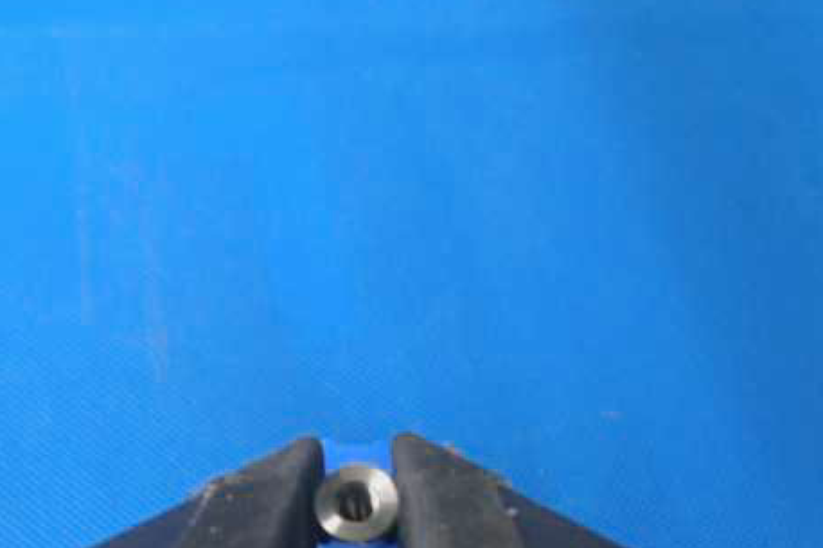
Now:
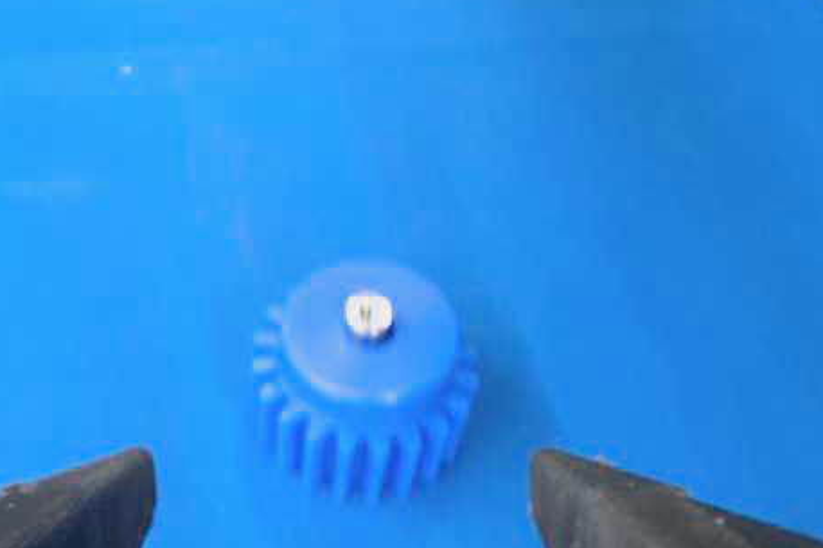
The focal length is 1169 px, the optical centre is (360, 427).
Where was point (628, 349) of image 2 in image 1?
[744, 539]
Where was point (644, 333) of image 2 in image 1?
[767, 510]
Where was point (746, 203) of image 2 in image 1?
out of view
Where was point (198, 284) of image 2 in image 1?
[82, 433]
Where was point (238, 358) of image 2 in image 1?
out of view
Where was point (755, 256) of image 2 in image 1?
out of view
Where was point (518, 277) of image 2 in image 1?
[577, 415]
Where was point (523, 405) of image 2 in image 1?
out of view
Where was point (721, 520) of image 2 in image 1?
on the gripper
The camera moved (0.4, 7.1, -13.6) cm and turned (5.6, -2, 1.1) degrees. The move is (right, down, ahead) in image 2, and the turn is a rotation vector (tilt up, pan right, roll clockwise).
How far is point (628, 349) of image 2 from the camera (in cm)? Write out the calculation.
Same point in image 1: (744, 539)
Lens distortion: small
With the camera's turn undone = (744, 539) rotated by (-5.6, 2, -1.1) degrees = (799, 650)
Shift in y = 650 - 349 = 301 px
Pixels from centre = 650 - 427 = 223 px
Depth = (focal length * move down - pixels from centre * move ahead) / shift = (1169 * 7.1 - 223 * (-13.6)) / 301 = (8299.9 - (-3032.8)) / 301 = 11332.7 / 301 = 37.7 cm
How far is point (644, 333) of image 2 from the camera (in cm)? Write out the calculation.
Same point in image 1: (767, 510)
Lens distortion: small
With the camera's turn undone = (767, 510) rotated by (-5.6, 2, -1.1) degrees = (821, 619)
Shift in y = 619 - 333 = 286 px
Pixels from centre = 619 - 427 = 192 px
Depth = (focal length * move down - pixels from centre * move ahead) / shift = (1169 * 7.1 - 192 * (-13.6)) / 286 = (8299.9 - (-2611.2)) / 286 = 10911.1 / 286 = 38.2 cm
